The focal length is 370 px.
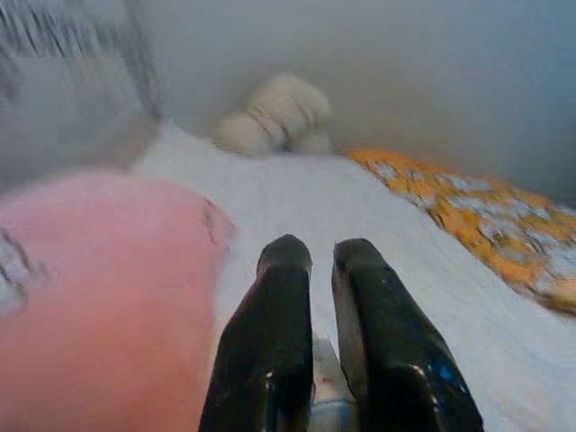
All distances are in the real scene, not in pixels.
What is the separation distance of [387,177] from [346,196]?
326 mm

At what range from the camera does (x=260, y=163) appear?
111.1 cm

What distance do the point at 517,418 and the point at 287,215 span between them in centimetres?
52.0

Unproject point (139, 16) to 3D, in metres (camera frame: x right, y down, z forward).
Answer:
(-0.465, -0.611, 1.107)

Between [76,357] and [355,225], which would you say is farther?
[355,225]

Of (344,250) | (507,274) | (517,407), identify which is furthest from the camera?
(507,274)

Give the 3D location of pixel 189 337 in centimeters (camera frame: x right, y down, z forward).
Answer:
(-8.6, 9.9, 30.4)

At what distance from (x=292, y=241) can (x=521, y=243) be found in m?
0.961

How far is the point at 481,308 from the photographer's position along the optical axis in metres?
0.610

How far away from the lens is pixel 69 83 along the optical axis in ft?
2.017

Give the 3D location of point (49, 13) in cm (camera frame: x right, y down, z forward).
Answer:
(-37.4, -31.3, 56.0)

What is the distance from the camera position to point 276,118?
121.6 cm

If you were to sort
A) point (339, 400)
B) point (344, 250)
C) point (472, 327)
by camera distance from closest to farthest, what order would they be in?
point (339, 400) < point (344, 250) < point (472, 327)

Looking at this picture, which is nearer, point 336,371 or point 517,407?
point 336,371

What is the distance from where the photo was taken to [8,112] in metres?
0.445

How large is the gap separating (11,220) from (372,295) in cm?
33.6

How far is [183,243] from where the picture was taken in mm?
375

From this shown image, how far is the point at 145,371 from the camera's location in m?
0.254

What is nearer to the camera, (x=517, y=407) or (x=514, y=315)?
(x=517, y=407)

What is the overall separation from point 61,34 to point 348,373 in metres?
0.728

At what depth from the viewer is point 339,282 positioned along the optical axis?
0.087m

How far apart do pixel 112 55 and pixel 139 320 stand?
789 millimetres

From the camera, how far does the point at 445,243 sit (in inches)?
32.69
